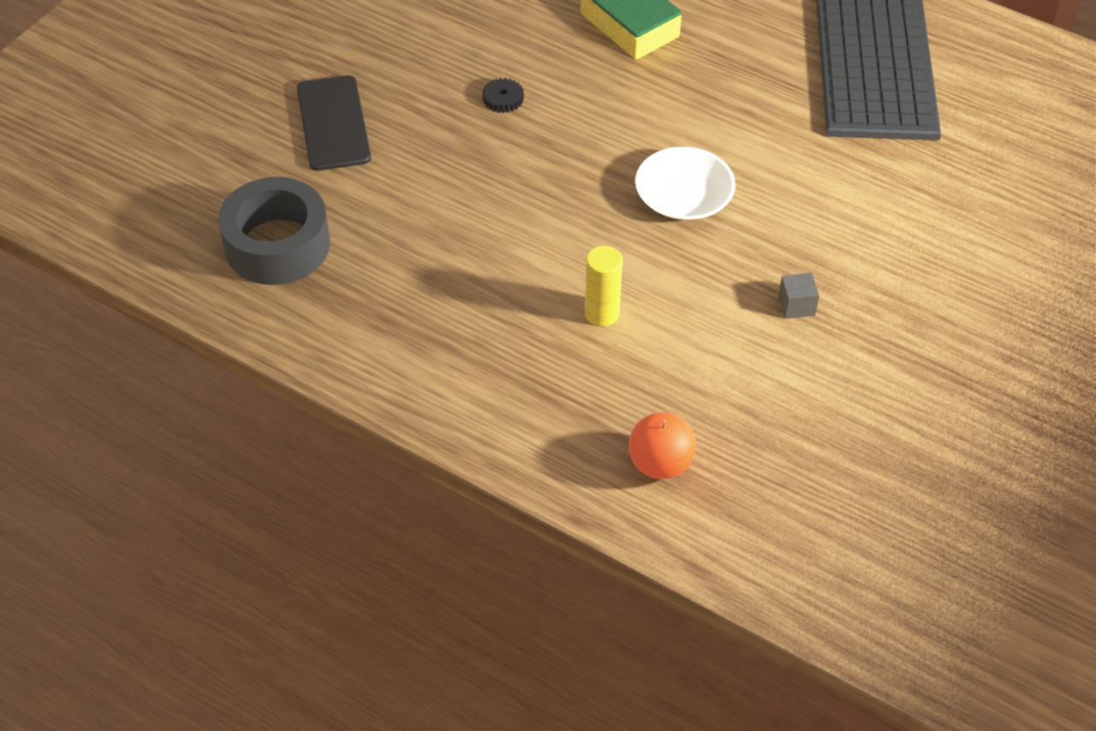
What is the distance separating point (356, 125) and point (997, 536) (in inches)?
33.59

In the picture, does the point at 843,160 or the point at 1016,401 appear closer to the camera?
the point at 1016,401

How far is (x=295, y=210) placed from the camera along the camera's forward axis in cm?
185.0

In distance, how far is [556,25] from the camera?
2.071 meters

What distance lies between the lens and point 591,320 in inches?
69.93

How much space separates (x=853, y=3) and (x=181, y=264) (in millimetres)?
875

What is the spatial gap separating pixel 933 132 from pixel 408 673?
99.3 centimetres

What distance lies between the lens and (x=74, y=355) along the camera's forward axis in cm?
261.9

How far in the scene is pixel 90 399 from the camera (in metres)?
2.568

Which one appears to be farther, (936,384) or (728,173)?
(728,173)

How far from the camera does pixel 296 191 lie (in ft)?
6.006

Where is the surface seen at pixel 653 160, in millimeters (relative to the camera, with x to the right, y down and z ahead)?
(119, -231, 1903)

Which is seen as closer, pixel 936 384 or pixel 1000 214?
pixel 936 384

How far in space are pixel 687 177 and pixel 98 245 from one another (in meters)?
0.656

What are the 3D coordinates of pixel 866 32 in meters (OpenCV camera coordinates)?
(0.384, -0.401, 2.039)

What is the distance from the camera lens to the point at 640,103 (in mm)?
1987

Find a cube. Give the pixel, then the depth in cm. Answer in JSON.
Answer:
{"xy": [798, 295], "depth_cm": 176.3}

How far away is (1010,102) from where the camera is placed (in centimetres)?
199.1
